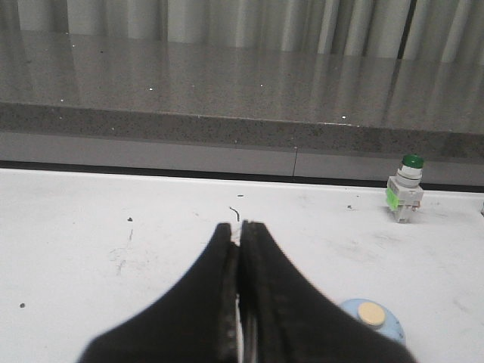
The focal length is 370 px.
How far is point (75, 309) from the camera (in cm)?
31.3
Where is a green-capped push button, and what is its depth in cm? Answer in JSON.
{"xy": [406, 187], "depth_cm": 45.3}
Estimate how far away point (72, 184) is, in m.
0.497
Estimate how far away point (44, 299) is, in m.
0.320
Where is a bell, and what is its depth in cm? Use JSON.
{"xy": [374, 321], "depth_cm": 28.1}
